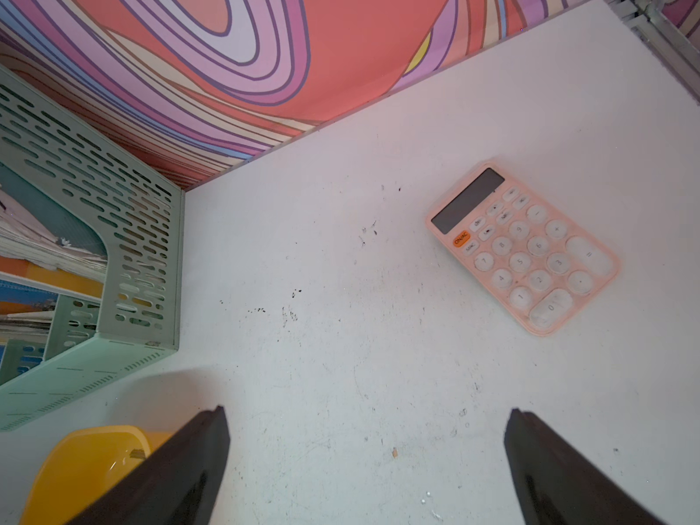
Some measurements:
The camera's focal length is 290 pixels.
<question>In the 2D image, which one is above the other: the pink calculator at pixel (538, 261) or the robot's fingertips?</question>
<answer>The pink calculator at pixel (538, 261)</answer>
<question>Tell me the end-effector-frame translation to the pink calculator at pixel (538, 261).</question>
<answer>Right: 140 mm, down: 22 mm, forward: 161 mm</answer>
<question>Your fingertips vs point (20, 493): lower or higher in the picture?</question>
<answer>Higher</answer>
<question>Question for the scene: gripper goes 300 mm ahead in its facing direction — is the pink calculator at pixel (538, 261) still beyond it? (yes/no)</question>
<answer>No</answer>
